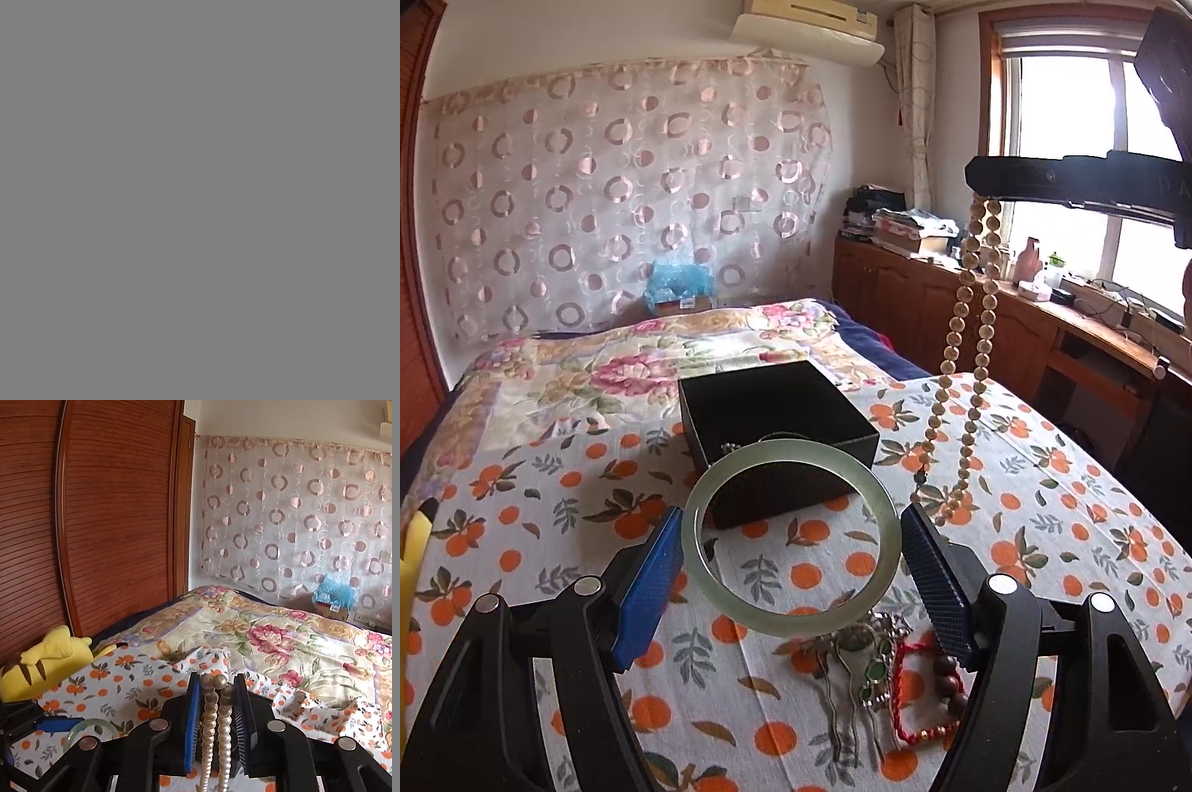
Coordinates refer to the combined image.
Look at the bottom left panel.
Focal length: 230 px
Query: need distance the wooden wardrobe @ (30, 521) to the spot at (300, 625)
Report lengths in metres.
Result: About 1.4 metres
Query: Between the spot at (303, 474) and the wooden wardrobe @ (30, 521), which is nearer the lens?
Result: The wooden wardrobe @ (30, 521)
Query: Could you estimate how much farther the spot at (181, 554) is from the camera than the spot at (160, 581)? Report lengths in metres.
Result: About 0.9 metres
